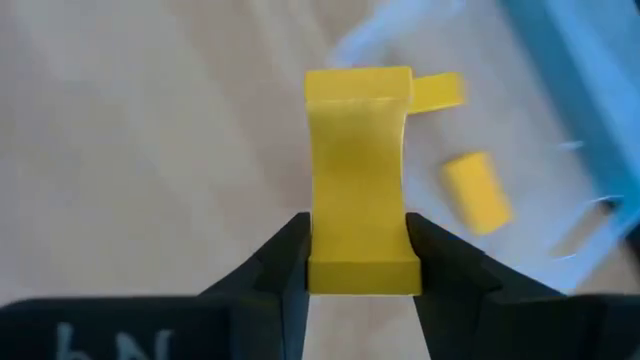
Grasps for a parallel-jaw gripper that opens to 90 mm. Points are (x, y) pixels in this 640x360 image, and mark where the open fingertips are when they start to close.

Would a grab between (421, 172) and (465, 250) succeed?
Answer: No

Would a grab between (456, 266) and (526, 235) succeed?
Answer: No

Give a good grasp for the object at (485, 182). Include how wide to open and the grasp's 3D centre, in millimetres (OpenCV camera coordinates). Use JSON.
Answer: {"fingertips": [[447, 205], [498, 179]], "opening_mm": 48, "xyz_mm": [124, 10, 260]}

